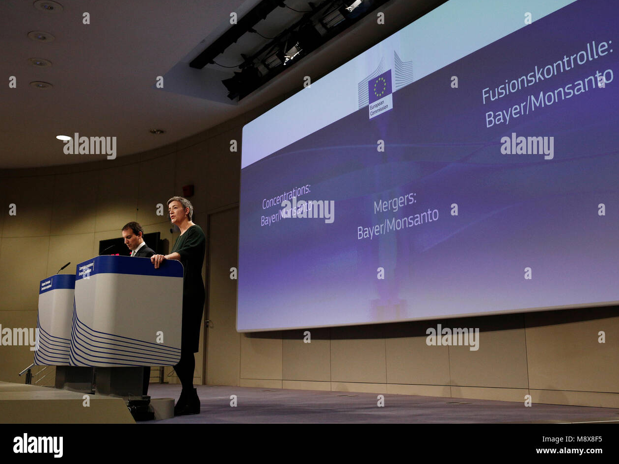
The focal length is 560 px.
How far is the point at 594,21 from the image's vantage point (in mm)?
2964

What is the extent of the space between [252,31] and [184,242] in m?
3.13

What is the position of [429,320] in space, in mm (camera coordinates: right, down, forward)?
(861, 635, 4048)

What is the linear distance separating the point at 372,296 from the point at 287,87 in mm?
2766

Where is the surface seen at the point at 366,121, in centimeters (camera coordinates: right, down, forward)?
(45, -87, 444)

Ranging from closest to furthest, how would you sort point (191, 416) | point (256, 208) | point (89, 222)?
point (191, 416) < point (256, 208) < point (89, 222)

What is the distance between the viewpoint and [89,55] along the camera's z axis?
530 centimetres

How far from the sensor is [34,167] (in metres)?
8.50

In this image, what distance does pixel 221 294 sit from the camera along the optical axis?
6472 mm

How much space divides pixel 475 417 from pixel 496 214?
4.34 feet

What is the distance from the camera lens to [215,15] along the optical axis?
479cm

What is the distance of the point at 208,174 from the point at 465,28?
3943mm

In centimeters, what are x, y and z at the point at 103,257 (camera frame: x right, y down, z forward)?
(-91, 11, 250)

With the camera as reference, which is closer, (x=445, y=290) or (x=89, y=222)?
(x=445, y=290)

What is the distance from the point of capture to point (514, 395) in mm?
3479

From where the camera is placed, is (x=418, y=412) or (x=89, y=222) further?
(x=89, y=222)

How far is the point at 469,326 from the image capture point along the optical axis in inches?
150

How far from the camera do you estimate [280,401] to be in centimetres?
368

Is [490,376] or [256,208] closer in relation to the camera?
[490,376]

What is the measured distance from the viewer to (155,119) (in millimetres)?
6790

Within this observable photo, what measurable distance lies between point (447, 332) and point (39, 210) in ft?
22.3

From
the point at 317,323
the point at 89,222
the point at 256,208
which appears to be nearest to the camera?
the point at 317,323

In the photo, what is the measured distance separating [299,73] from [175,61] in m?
1.22
